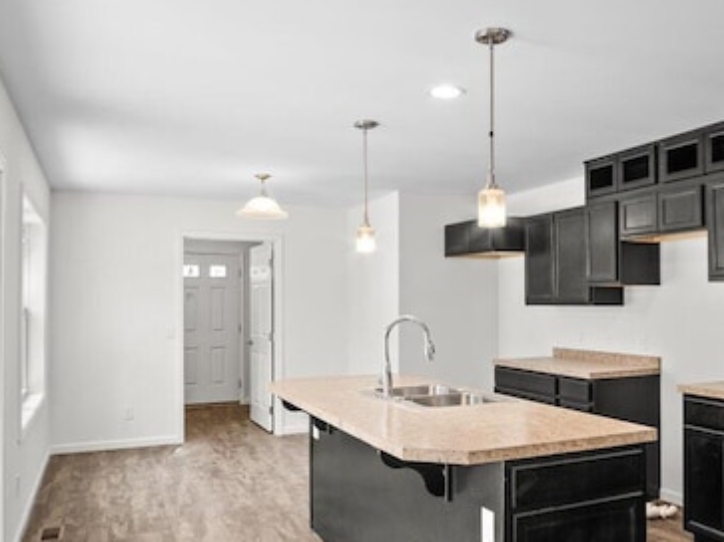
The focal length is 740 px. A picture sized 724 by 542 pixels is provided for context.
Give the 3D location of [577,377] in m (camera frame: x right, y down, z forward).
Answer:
(1.42, 0.70, 4.73)

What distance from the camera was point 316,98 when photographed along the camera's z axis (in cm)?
388

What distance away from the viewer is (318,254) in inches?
316

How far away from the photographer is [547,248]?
5.66 meters

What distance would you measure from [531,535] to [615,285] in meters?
2.96

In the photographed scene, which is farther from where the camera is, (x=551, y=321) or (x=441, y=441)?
(x=551, y=321)

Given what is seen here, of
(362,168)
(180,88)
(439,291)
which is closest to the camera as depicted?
(180,88)

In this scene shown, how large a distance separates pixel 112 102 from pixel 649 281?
136 inches

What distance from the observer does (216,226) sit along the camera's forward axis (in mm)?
7738

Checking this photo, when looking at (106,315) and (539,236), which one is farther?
(106,315)

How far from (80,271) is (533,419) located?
18.4ft

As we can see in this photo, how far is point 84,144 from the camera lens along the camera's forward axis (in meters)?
5.17

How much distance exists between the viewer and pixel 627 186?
15.6 ft

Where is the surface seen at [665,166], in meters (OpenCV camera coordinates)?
(1.87, -0.65, 4.40)

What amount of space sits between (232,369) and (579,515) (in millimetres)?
8683

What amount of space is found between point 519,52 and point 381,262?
13.7ft

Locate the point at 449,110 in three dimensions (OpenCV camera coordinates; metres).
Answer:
(0.48, -0.86, 4.00)

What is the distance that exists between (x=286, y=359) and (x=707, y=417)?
489cm

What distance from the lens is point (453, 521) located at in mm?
2672

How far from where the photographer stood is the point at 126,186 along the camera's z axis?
6951 mm

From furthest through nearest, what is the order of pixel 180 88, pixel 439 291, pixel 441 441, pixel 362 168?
pixel 439 291
pixel 362 168
pixel 180 88
pixel 441 441

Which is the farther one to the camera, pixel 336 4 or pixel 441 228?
pixel 441 228

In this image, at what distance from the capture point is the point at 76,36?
3.15 meters
